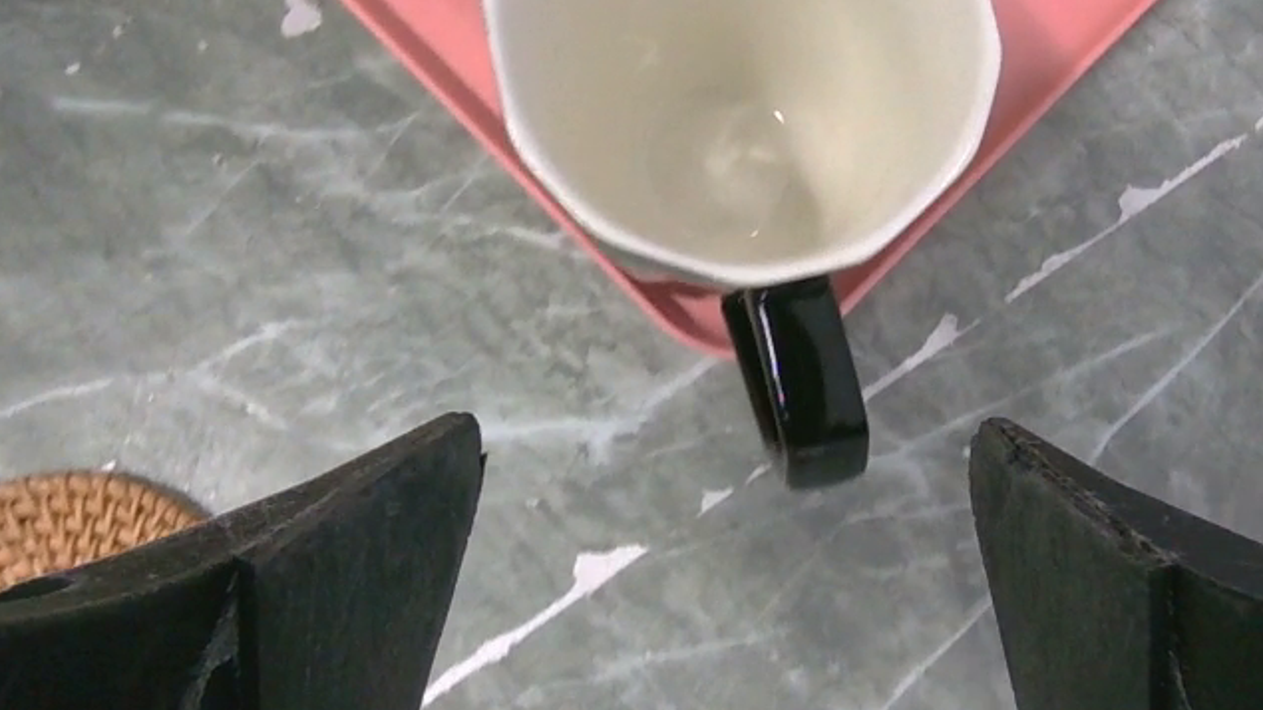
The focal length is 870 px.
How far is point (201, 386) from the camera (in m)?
0.235
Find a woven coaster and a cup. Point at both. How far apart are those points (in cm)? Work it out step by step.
Woven coaster: pixel (24, 530), depth ≈ 22.4 cm
Cup: pixel (738, 100), depth ≈ 23.7 cm
Difference across the image ≈ 22.0 cm
Depth difference = 23.7 - 22.4 = 1.3 cm
Total distance = √(difference across the image² + depth difference²) = √(22.0² + 1.3²) = 22.0 cm
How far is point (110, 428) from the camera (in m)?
0.232
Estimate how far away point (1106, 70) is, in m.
0.266
